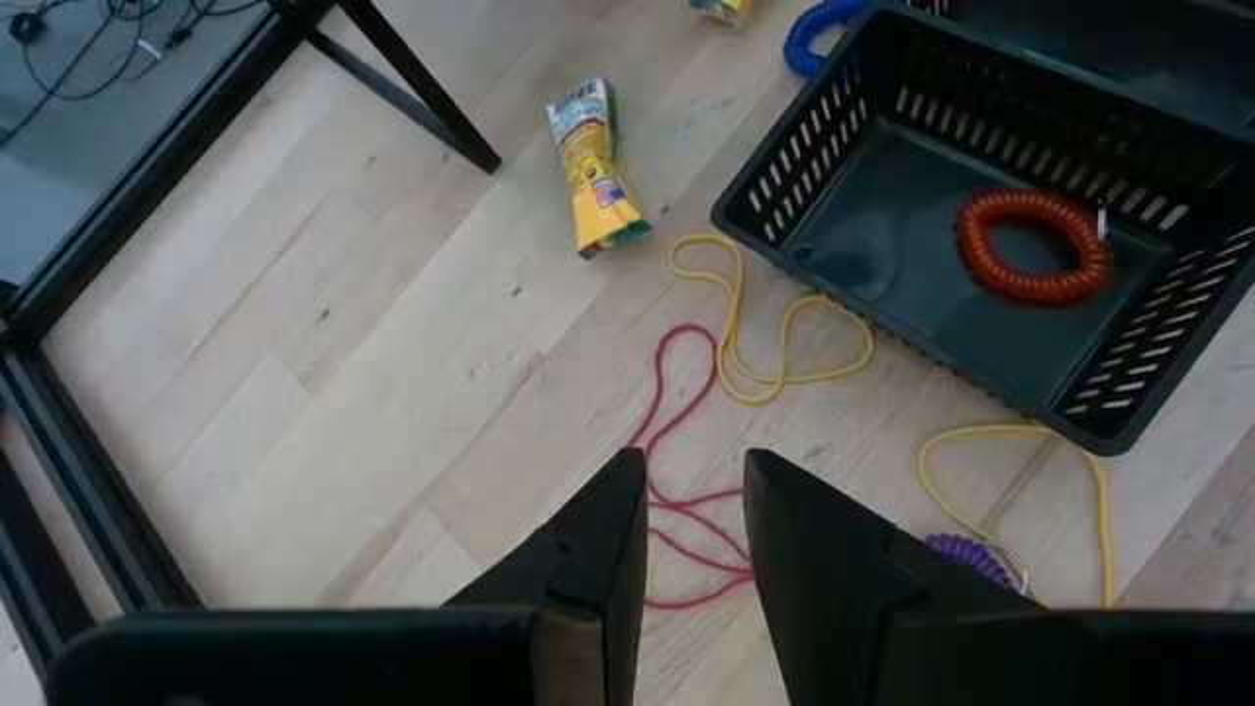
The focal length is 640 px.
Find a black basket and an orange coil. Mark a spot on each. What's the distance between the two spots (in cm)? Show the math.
Black basket: pixel (938, 116), depth ≈ 26.6 cm
Orange coil: pixel (1055, 287), depth ≈ 23.7 cm
Difference in the image plane ≈ 8.1 cm
Depth difference = 26.6 − 23.7 = 2.9 cm
Distance = √(difference in the image plane² + depth difference²) = √(8.1² + 2.9²) = 8.6 cm
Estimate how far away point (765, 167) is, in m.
0.248
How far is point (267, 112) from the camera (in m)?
0.422
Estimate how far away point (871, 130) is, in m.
0.285
